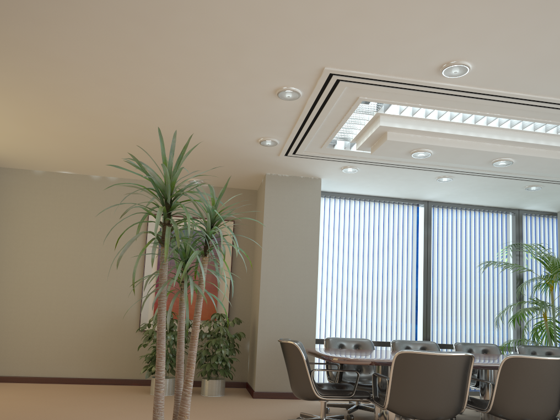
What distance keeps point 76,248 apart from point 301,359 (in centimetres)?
429

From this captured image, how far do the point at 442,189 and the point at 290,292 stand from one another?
2.74m

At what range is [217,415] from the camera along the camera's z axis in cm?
494

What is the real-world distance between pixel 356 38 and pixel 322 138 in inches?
75.4

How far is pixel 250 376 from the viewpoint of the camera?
22.1 ft

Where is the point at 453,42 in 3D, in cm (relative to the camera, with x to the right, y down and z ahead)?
(123, -118, 358)

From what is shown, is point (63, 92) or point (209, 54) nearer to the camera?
point (209, 54)

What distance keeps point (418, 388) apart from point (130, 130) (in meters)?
4.00

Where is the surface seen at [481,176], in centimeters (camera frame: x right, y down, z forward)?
(265, -44, 647)

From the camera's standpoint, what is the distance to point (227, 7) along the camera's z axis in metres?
3.32

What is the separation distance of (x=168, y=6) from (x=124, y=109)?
1.84 m

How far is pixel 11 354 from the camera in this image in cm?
661

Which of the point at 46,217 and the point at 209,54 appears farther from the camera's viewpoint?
the point at 46,217

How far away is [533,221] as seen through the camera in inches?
324

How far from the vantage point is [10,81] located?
4.49m

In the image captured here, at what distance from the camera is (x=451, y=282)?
781 cm

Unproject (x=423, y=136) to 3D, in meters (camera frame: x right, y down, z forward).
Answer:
(1.45, -0.73, 5.00)

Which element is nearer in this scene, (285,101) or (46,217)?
(285,101)

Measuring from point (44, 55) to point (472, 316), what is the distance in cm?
684

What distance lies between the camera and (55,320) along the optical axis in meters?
6.80

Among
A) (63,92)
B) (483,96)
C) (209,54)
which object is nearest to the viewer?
(209,54)

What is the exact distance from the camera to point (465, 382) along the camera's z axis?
3710 millimetres

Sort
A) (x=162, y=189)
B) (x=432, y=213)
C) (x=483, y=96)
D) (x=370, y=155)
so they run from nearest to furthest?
(x=162, y=189)
(x=483, y=96)
(x=370, y=155)
(x=432, y=213)
